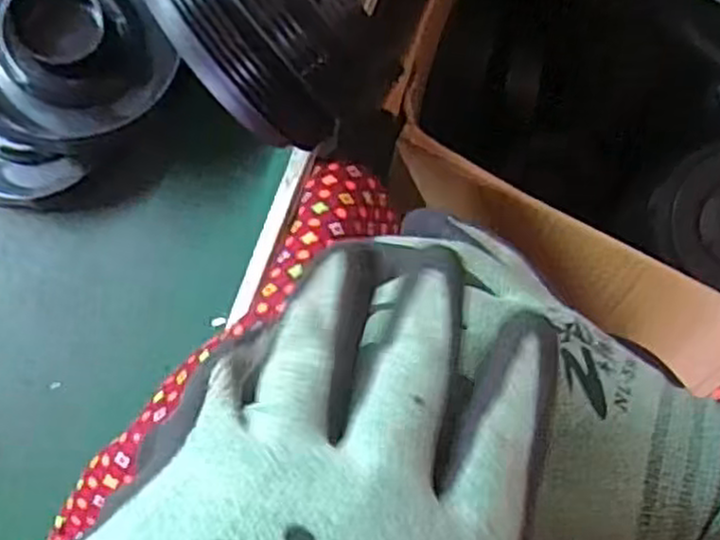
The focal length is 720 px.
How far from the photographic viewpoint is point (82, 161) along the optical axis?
0.474 m

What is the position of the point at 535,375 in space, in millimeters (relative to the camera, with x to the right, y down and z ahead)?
(43, 26, 168)

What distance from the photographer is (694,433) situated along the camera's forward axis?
0.726ft

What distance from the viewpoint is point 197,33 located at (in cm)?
37.3

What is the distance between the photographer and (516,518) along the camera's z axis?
14.0cm

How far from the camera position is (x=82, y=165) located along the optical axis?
47.4 centimetres

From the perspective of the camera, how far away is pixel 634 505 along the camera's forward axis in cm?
20.6

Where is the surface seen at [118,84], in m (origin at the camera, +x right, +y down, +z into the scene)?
(-0.122, -0.094, 0.443)

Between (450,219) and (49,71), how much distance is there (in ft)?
0.826

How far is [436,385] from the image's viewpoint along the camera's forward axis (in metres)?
0.159

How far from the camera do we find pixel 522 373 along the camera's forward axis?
16.8cm

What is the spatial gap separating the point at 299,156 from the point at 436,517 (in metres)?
0.351

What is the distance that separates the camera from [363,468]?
5.49 inches

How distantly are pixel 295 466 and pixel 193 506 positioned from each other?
19mm

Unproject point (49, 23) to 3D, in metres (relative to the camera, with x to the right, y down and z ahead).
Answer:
(-0.150, -0.120, 0.432)
